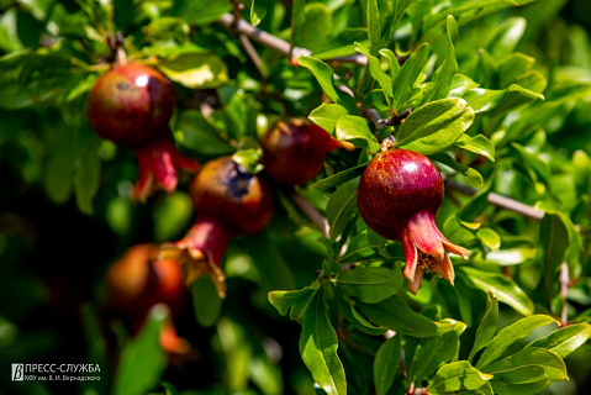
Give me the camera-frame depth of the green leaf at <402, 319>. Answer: Looks like 40.3 cm.
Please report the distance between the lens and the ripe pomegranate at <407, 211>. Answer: It's about 38.1 cm away.
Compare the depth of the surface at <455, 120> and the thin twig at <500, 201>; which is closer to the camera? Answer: the surface at <455, 120>
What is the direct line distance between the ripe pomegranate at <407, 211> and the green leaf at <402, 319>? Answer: The distance is about 5.0 cm.
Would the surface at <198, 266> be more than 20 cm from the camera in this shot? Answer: Yes
